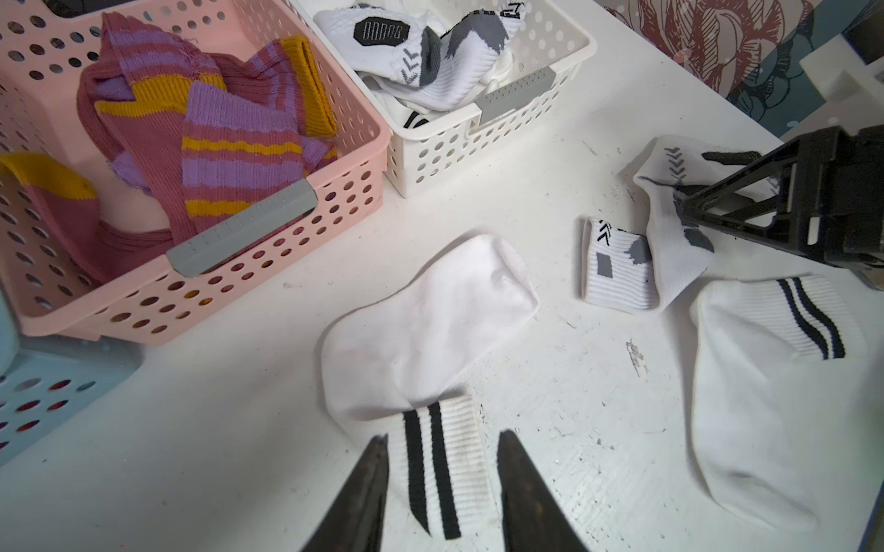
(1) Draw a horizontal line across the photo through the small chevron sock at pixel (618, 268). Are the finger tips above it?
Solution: No.
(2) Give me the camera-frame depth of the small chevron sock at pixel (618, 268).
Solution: 26.9 cm.
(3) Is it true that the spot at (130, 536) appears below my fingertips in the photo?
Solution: Yes.
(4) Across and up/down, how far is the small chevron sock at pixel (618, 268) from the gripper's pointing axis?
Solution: Right: 15.5 cm, then down: 3.3 cm.
